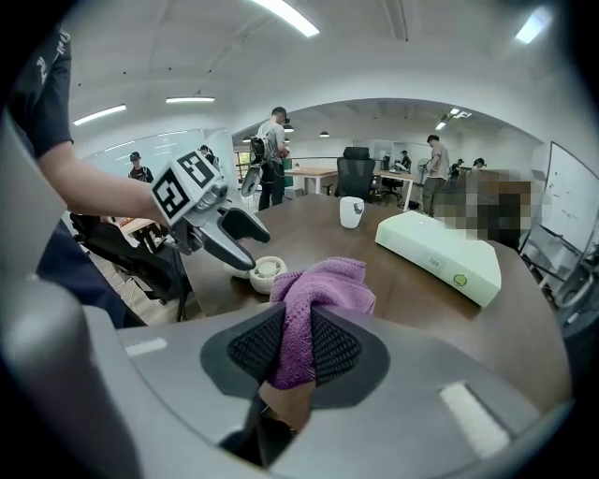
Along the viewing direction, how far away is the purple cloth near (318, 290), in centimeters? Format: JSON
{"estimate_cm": 10.1}
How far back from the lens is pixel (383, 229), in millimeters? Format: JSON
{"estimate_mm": 348}
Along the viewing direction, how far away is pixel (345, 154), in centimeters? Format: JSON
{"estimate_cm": 175.3}
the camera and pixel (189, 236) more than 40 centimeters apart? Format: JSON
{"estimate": false}
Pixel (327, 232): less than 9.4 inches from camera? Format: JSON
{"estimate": false}
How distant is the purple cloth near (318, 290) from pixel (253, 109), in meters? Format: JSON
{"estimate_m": 5.077}
